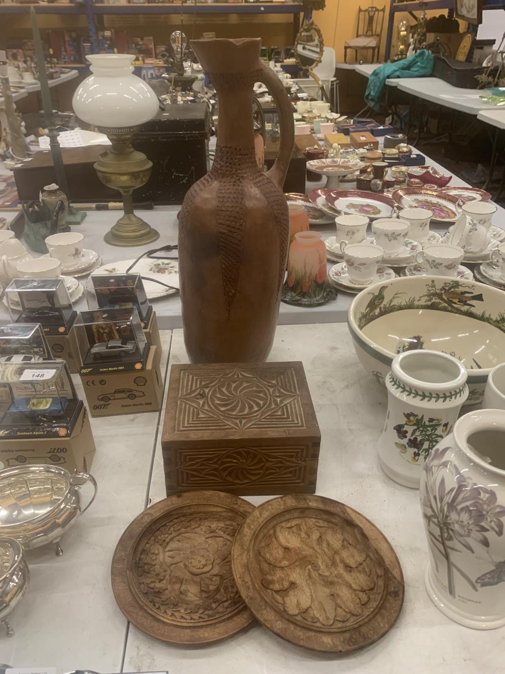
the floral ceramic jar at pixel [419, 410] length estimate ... 0.18 metres
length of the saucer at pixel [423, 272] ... 0.14 metres
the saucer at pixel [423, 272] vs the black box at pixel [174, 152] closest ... the saucer
